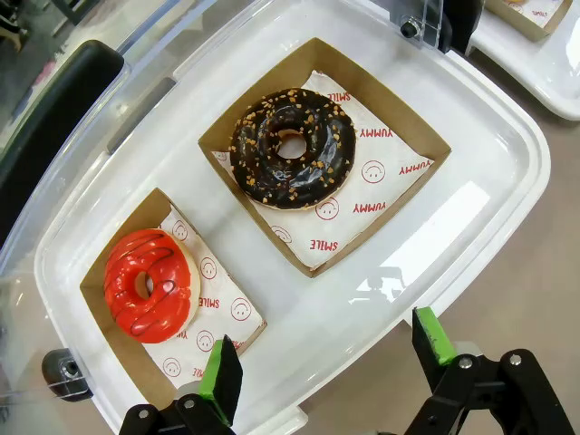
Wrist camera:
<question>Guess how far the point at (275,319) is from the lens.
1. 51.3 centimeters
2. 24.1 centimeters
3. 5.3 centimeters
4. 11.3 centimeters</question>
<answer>2.</answer>
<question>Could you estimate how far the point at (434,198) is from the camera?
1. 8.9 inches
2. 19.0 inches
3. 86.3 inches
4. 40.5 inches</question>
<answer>1.</answer>
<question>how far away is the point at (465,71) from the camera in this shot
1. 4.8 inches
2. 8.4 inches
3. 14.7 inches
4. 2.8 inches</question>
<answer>2.</answer>
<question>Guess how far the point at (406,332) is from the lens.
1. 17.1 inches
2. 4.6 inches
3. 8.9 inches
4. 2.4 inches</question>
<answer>3.</answer>
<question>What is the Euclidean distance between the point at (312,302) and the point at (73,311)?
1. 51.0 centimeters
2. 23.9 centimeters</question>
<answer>2.</answer>
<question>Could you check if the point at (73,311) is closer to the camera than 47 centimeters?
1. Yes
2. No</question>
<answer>1.</answer>
